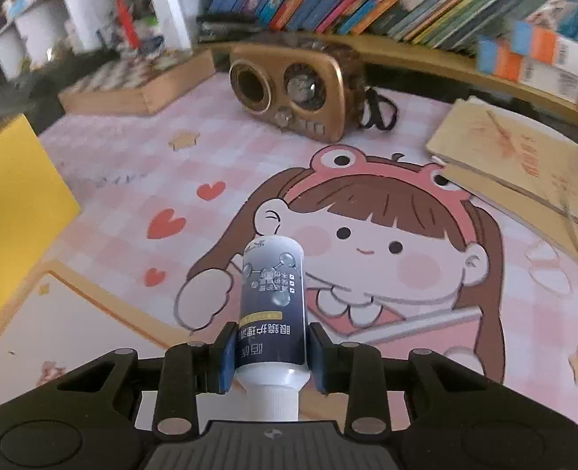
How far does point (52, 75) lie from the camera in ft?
1.93

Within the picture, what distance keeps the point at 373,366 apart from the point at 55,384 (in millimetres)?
80

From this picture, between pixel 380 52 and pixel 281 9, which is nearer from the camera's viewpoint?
pixel 380 52

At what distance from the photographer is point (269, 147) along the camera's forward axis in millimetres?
299

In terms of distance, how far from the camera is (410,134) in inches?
11.47

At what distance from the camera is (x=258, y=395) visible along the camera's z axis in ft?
0.34

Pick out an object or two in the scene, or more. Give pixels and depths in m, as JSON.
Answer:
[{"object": "dark bottle", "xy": [272, 298], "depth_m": 0.125}, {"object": "mat", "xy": [327, 245], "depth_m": 0.216}, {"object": "gold retro radio", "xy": [292, 90], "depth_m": 0.267}]

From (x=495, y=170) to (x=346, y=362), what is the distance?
0.760ft

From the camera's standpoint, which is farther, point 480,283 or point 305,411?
point 480,283

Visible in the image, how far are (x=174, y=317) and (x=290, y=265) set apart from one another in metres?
0.10

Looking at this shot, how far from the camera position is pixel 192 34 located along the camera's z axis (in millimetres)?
463

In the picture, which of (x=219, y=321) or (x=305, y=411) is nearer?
(x=305, y=411)

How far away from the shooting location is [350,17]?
0.40 meters

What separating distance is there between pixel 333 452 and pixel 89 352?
0.20m

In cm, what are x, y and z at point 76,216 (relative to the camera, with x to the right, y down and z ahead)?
(-20.6, -2.1, 27.4)

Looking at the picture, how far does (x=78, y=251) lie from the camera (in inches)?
9.52

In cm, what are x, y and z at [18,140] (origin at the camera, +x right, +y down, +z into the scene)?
(-21.9, -8.2, 19.4)

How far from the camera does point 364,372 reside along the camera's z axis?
77 mm
